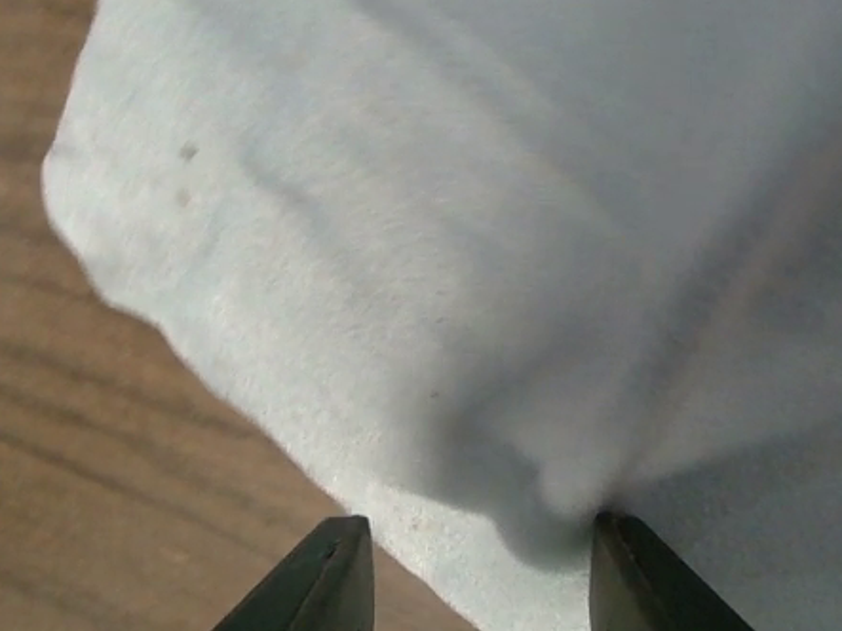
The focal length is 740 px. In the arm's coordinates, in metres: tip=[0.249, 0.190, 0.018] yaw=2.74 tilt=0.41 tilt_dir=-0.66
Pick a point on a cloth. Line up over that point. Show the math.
Cloth: at (563, 177)
Spot straight below the gripper: (502, 527)
Error right in the image ≈ 0.006 m
Error up in the image ≈ 0.049 m
Image right, in the arm's axes = (cos(yaw), sin(yaw)) = (cos(2.74), sin(2.74)) = (-0.920, 0.391)
Image up, in the arm's axes = (-sin(yaw), cos(yaw)) = (-0.391, -0.920)
Move = error right * image right + error up * image up = 0.006 * (-0.920, 0.391) + 0.049 * (-0.391, -0.920) = (-0.025, -0.043) m
Goal = tip + move = (0.249, 0.190) + (-0.025, -0.043) = (0.224, 0.147) m
Length of the move = sqrt((-0.025)^2 + (-0.043)^2) = 0.050 m
Lined up before moving (within 0.02 m)? 0.050 >= 0.02, so no
